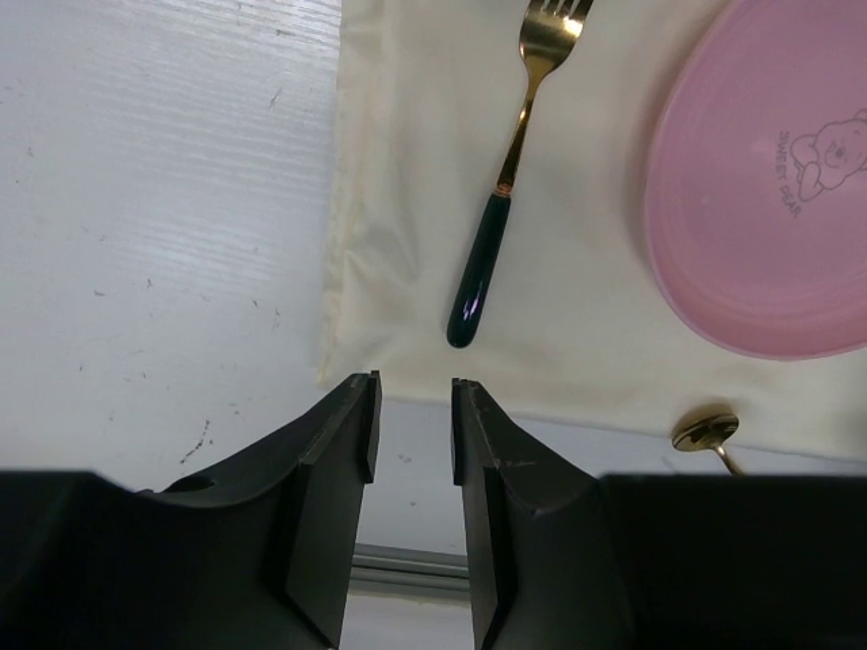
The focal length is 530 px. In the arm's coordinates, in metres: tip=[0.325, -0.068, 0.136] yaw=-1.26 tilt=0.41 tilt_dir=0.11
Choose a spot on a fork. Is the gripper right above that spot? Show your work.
Fork: at (552, 27)
Spot straight below the gripper: (400, 248)
Error right in the image: about 0.063 m
Error up in the image: about 0.094 m
Image right, in the arm's axes = (cos(yaw), sin(yaw)) = (cos(-1.26), sin(-1.26)) = (0.306, -0.952)
Image up, in the arm's axes = (-sin(yaw), cos(yaw)) = (0.952, 0.306)
Move = error right * image right + error up * image up = 0.063 * (0.306, -0.952) + 0.094 * (0.952, 0.306) = (0.109, -0.031) m
Target = tip + move = (0.325, -0.068) + (0.109, -0.031) = (0.434, -0.099) m
Distance to move = sqrt(0.109^2 + (-0.031)^2) = 0.113 m
Lined up (within 0.02 m)? 0.113 >= 0.02, so no
